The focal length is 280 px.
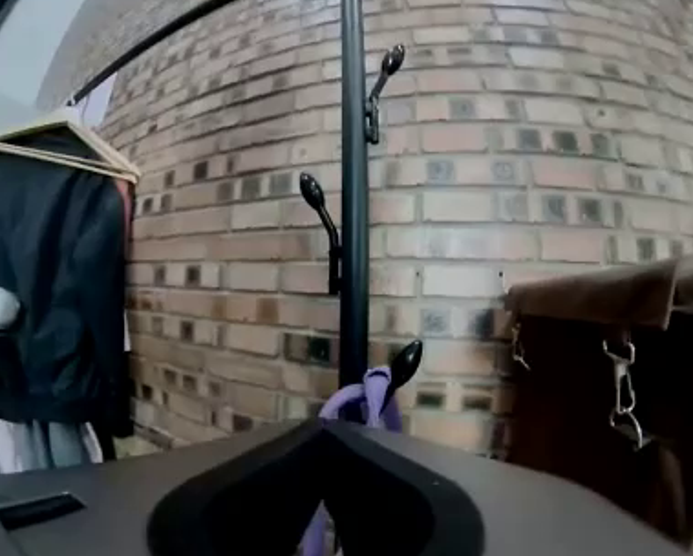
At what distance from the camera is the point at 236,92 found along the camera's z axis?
56.0 centimetres

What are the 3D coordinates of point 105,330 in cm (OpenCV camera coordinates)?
(-57.1, 12.4, 51.8)

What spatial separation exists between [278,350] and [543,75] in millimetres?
731

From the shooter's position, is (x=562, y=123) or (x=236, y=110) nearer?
(x=562, y=123)

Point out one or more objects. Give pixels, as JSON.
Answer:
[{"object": "rough brick wall", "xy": [567, 88]}]

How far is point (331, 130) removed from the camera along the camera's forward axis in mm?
493

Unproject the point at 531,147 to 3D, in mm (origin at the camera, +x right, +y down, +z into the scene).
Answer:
(318, -223, 405)

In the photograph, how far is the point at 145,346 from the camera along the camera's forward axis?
0.591 m

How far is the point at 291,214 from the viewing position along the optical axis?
0.504m

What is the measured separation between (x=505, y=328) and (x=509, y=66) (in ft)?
1.589

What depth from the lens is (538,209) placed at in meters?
0.400

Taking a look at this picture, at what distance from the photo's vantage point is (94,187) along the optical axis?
0.533 metres

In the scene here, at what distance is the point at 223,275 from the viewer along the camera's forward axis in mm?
537

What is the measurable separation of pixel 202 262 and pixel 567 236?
2.280ft

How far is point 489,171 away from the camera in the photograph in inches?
16.60

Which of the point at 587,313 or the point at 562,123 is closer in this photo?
the point at 587,313

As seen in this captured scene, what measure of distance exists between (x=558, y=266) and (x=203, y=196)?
0.703m

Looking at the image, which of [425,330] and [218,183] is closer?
[425,330]
